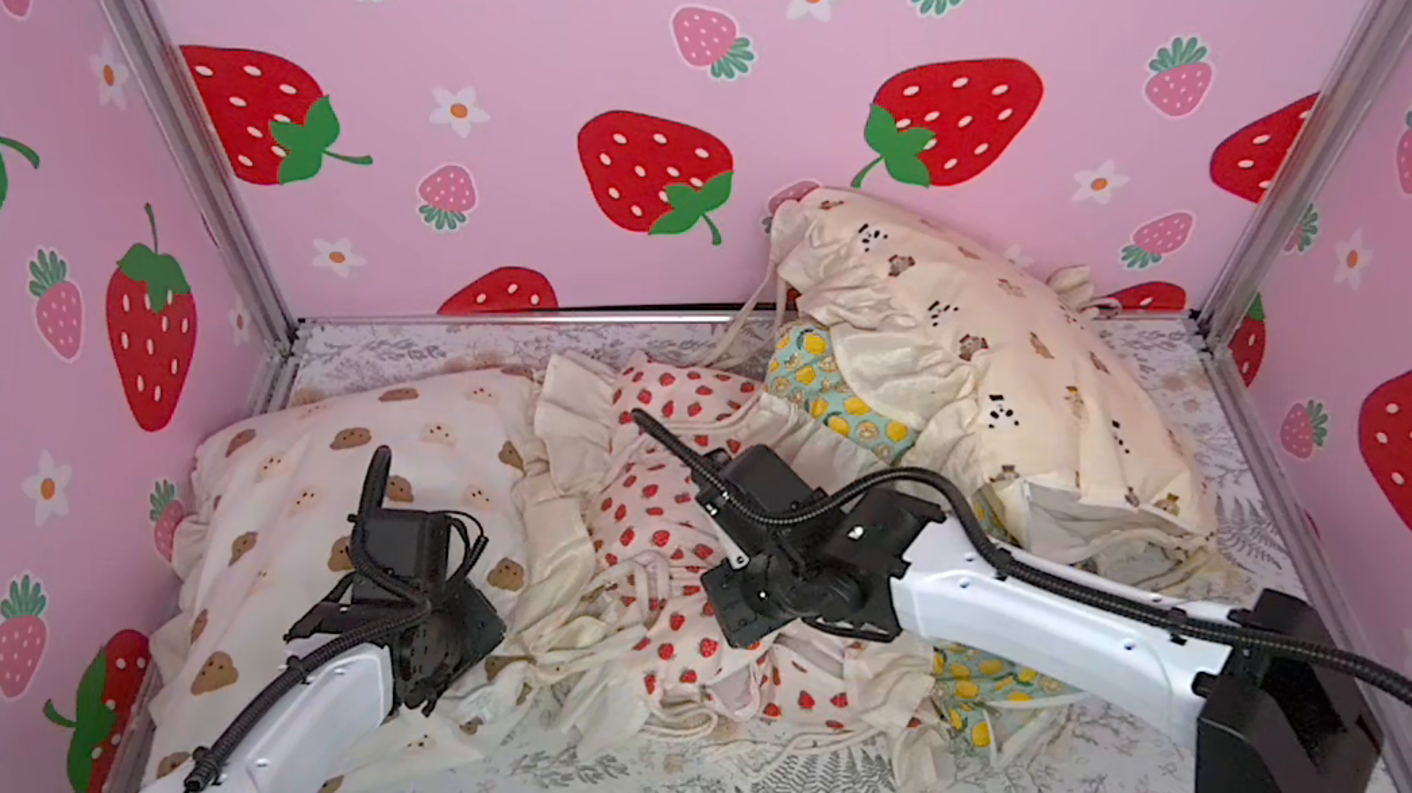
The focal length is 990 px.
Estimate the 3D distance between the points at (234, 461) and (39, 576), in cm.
21.8
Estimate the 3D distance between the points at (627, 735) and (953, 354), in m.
0.448
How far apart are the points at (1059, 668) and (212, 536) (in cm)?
78.6
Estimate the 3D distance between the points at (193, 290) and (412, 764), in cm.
58.3
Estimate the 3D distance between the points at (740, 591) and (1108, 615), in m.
0.315
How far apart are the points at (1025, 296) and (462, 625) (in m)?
0.609
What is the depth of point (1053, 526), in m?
0.920
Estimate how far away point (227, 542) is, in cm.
94.7
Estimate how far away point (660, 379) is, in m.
1.064
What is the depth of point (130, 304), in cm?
95.7
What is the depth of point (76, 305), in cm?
87.7
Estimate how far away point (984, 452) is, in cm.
82.5
